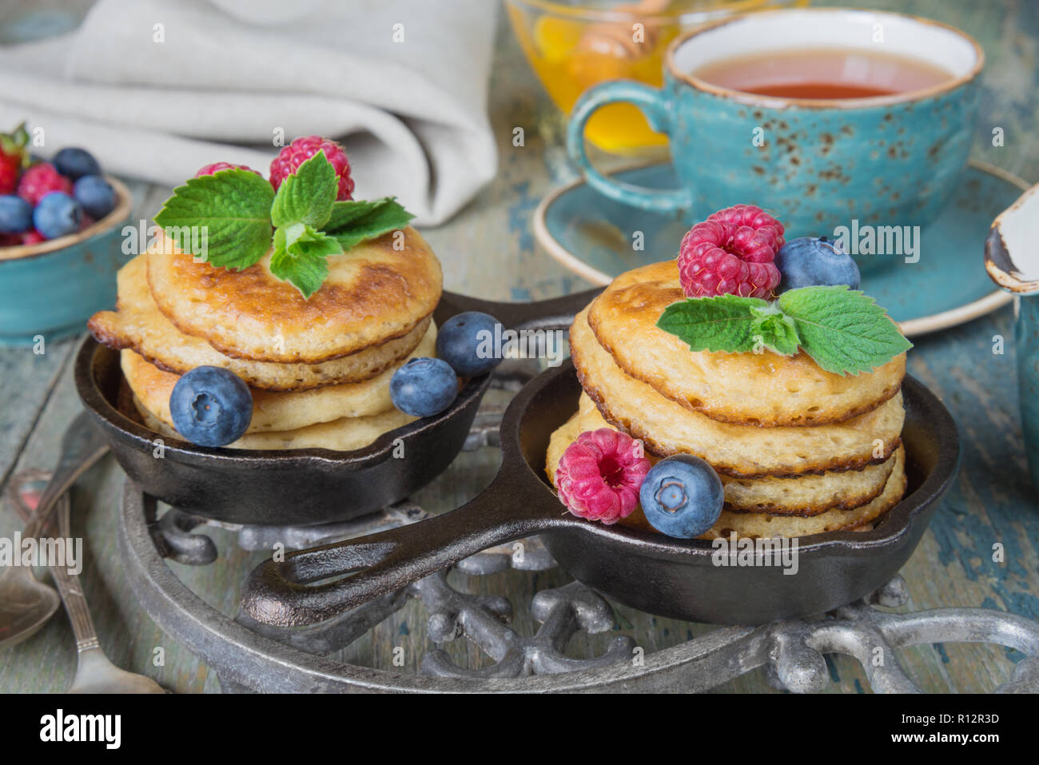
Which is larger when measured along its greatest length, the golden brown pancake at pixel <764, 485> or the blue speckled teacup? The blue speckled teacup
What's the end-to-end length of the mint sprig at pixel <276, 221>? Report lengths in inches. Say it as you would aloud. Two inches
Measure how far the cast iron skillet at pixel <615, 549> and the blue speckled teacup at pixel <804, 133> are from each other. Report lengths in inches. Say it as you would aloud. Six inches
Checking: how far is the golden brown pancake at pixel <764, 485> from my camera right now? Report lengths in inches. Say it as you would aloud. Thirteen inches
